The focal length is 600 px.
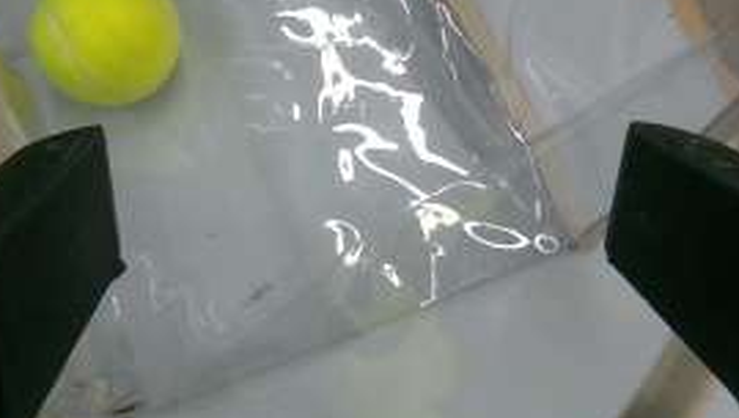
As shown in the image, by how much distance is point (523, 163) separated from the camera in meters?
0.304

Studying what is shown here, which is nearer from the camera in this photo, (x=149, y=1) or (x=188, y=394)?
(x=149, y=1)

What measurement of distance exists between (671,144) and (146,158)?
0.831 ft

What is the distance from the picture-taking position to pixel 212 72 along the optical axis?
301 millimetres

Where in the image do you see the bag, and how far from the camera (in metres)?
(385,251), 0.291 metres

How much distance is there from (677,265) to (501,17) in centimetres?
25.5

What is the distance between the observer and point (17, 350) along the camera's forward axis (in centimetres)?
6.9

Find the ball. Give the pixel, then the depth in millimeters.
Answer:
[105,31], 240 millimeters

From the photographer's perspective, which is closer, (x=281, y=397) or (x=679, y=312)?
(x=679, y=312)

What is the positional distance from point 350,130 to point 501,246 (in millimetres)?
93

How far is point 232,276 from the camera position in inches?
11.14

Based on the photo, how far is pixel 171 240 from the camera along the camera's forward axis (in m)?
0.284

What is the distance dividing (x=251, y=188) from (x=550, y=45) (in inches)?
6.83

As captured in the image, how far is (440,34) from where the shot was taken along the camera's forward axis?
314 millimetres

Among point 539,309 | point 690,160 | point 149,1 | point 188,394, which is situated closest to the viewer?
point 690,160

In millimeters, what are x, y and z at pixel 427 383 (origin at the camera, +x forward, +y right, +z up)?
(283, 26, -80)

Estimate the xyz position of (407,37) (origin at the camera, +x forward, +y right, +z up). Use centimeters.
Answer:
(31.3, 2.0, 9.1)

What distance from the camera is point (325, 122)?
301mm

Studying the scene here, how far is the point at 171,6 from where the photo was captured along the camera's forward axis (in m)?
0.266
